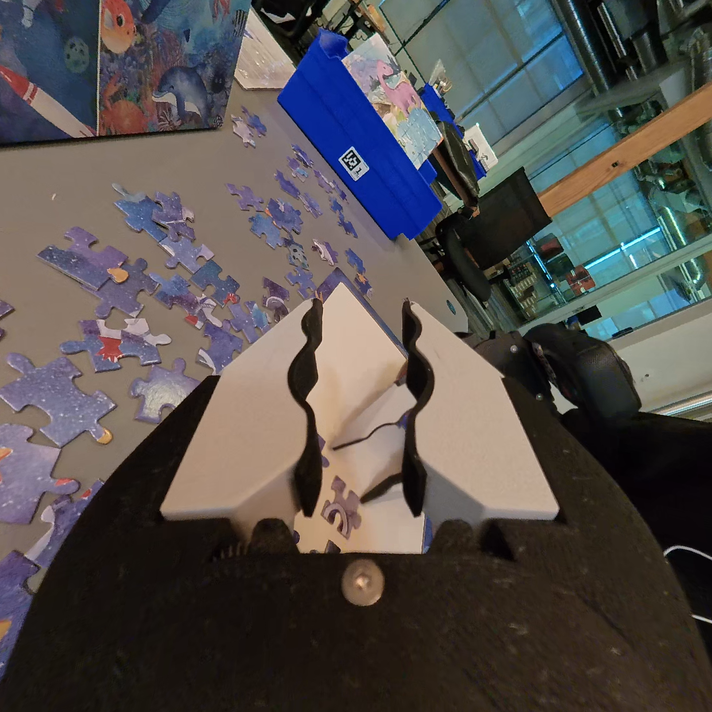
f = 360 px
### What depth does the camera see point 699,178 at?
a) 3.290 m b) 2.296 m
a

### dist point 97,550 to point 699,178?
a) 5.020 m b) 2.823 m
a

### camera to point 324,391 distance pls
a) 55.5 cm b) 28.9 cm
b

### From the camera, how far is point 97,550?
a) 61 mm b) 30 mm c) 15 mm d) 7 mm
a

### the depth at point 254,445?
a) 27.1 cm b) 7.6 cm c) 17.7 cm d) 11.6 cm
b

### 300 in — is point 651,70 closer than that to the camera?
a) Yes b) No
a

